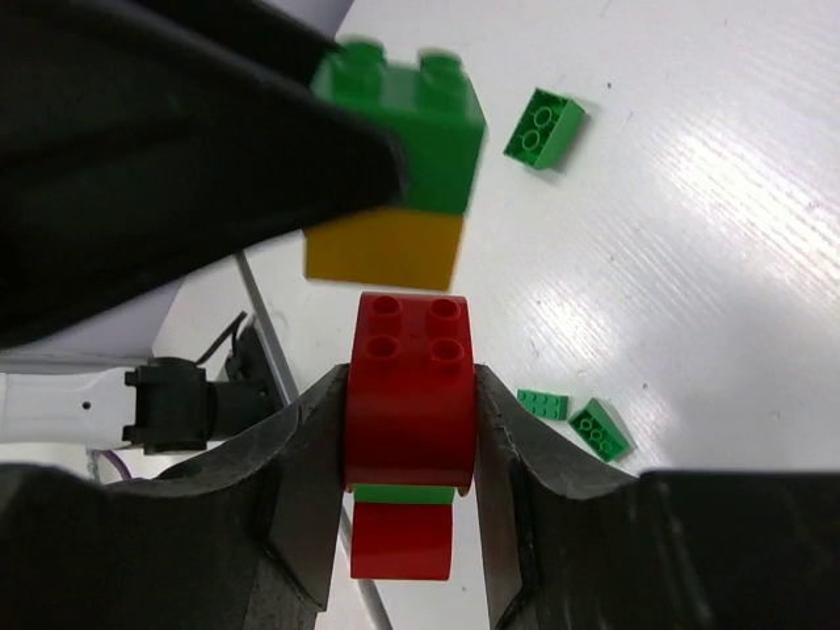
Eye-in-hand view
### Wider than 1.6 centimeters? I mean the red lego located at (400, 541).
yes

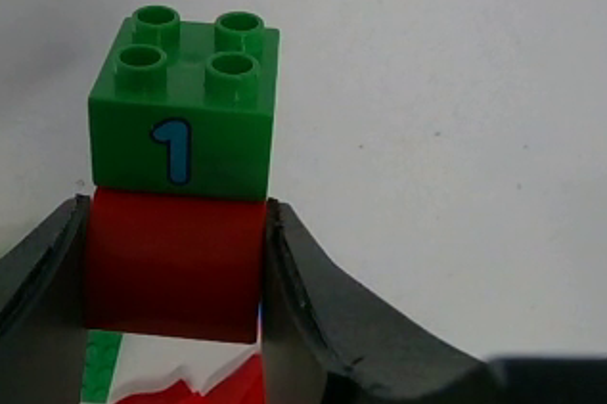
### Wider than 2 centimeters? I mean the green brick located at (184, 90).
yes

